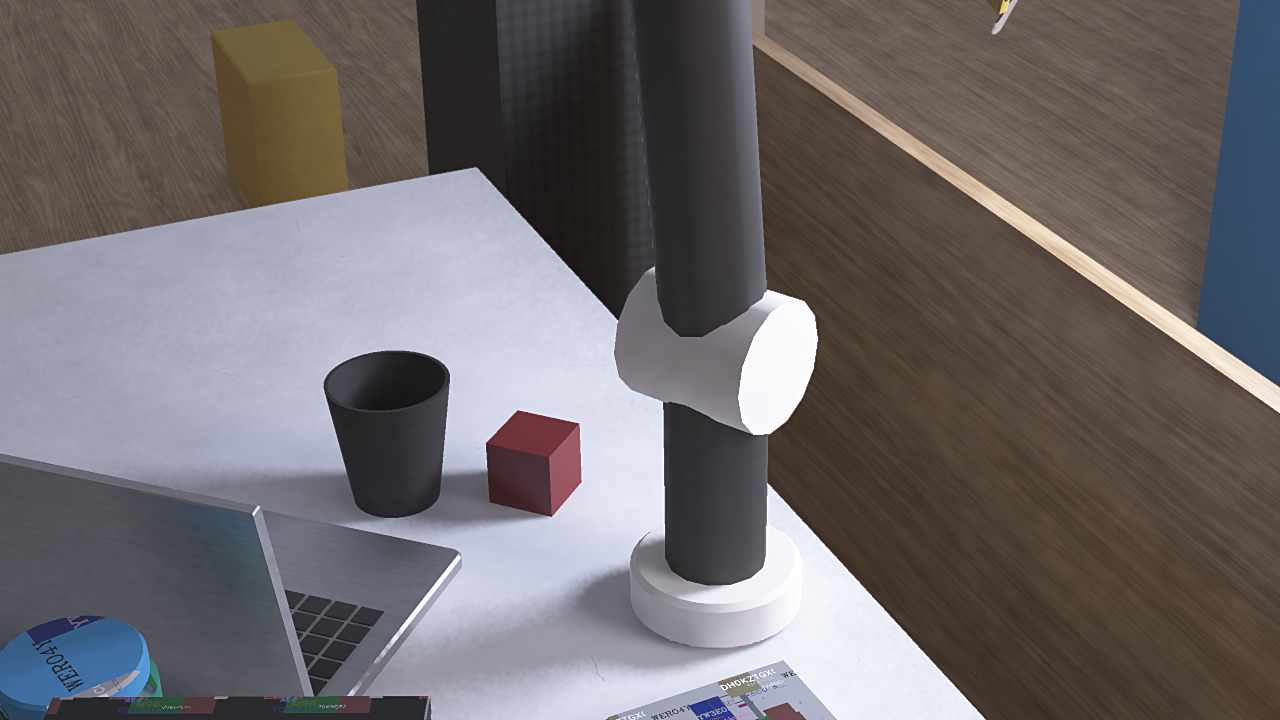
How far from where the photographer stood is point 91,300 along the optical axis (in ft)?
5.563

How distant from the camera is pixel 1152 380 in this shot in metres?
1.314

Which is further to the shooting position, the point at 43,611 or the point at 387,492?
the point at 387,492

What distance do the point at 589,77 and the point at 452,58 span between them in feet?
0.597

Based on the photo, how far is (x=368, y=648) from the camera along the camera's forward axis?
4.083 ft

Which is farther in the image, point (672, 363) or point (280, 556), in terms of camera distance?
point (280, 556)

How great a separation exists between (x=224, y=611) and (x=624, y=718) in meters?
0.242

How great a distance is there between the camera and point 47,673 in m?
1.034

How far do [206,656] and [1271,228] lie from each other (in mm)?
1911

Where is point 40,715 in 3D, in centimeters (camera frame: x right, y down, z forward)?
(-30.5, 18.1, 101.2)

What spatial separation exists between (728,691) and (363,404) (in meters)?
0.374

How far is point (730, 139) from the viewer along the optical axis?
3.610ft

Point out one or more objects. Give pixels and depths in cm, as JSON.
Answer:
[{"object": "laptop", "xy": [212, 582], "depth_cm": 110.6}, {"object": "block", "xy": [534, 463], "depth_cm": 137.6}]

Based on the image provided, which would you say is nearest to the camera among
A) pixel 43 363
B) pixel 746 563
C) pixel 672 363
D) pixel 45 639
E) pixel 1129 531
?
pixel 45 639

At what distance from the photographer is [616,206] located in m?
2.120

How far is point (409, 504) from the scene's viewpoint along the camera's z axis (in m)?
1.390

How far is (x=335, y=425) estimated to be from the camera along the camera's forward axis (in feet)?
4.494

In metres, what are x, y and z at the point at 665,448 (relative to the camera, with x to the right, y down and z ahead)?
(0.016, 0.055, 1.240)
